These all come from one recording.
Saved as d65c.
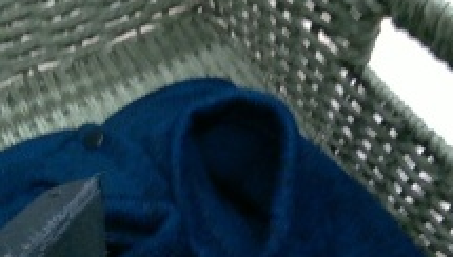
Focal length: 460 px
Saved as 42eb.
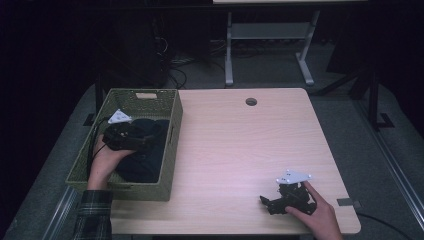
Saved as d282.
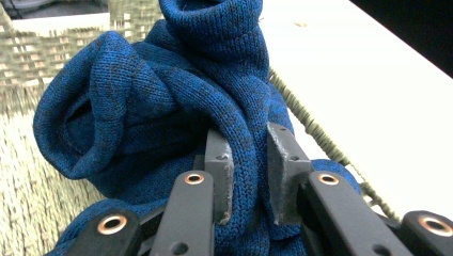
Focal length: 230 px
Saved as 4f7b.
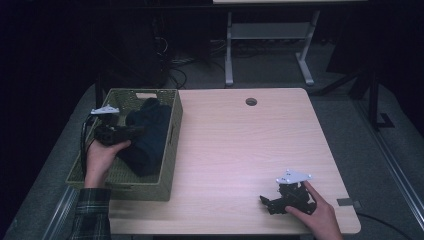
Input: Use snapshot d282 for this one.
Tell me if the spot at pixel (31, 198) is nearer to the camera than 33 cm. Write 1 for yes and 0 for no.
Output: 1
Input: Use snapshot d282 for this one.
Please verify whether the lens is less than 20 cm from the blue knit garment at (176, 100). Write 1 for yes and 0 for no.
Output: 1
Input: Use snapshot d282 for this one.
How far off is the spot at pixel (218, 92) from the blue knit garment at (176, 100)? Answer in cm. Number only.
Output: 1.7
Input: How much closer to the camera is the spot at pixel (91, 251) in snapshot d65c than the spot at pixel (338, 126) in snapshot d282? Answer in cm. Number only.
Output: 25.2
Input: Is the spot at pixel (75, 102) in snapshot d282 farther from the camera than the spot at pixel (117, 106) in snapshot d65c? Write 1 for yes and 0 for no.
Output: 0
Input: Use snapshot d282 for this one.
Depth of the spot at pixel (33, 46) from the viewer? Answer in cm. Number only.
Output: 22.1
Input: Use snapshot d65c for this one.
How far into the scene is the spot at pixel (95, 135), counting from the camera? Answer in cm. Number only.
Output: 21.4
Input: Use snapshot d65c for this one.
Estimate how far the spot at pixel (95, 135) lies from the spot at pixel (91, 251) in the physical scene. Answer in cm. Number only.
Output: 13.4
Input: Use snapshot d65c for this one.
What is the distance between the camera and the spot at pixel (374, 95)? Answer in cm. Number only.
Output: 18.6
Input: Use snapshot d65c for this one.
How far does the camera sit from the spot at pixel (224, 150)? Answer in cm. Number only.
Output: 18.9
